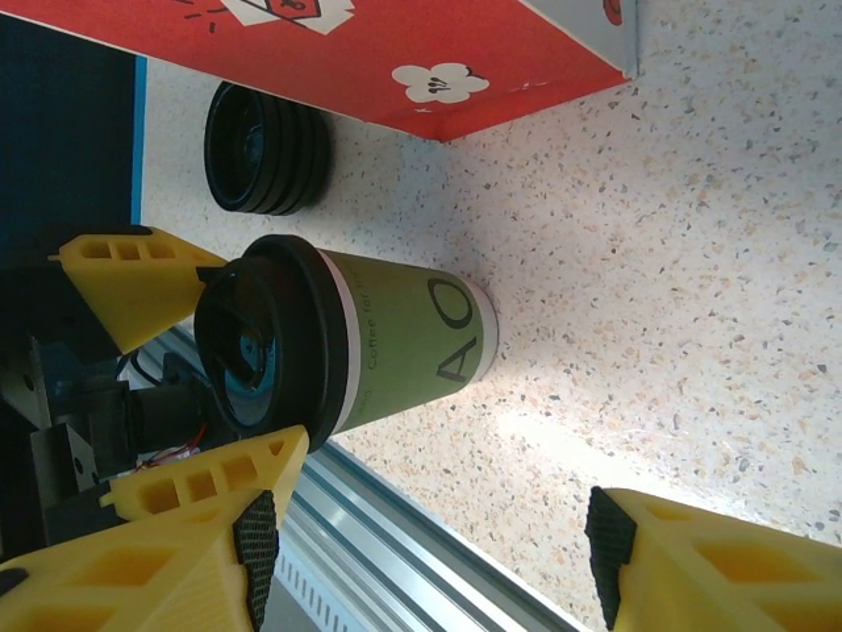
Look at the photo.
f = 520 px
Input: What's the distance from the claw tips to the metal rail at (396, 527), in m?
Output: The gap is 0.253 m.
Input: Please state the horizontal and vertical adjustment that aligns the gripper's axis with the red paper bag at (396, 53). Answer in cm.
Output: It's 1.1 cm left and 7.7 cm up.
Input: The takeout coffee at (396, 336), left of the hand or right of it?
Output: For the takeout coffee at (396, 336), it's left.
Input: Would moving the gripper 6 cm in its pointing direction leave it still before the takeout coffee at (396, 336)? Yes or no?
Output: yes
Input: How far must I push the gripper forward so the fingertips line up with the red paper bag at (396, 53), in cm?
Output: 13.9 cm or so.
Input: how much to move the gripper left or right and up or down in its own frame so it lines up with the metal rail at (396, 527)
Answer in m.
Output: The gripper should go 0.019 m left and 0.190 m down.
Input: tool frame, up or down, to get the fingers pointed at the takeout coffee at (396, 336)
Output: You'd move down.
